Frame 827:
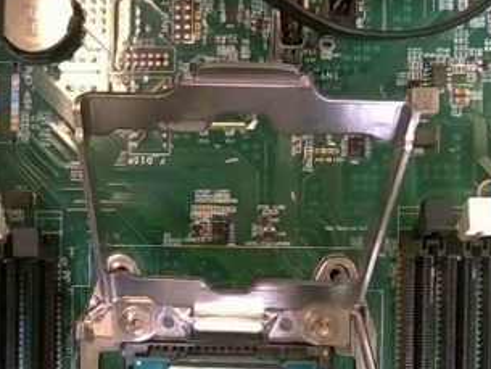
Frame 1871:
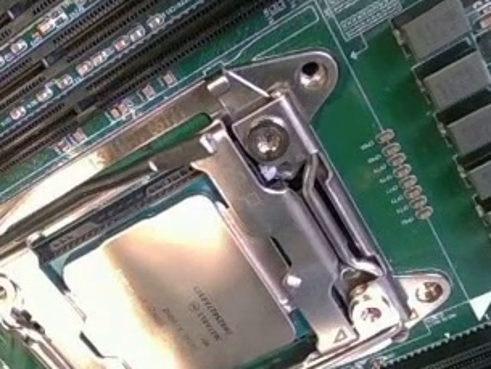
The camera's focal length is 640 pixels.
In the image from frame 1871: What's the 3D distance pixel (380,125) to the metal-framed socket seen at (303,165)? ~1.7 centimetres
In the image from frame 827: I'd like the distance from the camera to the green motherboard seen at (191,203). ~16.4 centimetres
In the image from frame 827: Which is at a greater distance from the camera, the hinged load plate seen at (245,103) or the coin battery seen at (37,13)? the coin battery
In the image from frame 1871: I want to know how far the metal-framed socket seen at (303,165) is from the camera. ~12.8 centimetres
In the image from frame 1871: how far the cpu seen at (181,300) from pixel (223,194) ~2.7 centimetres
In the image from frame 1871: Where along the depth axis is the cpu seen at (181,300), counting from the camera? ~13.6 centimetres
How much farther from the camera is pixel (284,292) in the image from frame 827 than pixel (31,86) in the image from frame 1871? 3.3 centimetres
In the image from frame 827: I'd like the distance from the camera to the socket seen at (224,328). ~15.5 centimetres
